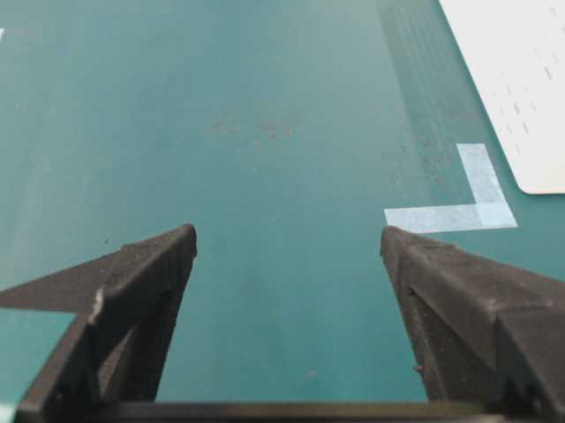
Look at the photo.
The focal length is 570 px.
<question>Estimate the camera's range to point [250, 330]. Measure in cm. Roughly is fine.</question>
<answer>27 cm.</answer>
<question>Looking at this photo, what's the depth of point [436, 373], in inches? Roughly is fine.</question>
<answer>5 in.</answer>
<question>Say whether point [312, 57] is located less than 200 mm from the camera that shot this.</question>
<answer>No.</answer>
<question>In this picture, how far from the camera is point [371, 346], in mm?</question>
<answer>270 mm.</answer>
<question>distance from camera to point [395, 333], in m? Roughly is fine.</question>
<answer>0.27 m.</answer>
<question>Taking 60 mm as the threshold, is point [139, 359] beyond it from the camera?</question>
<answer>Yes.</answer>
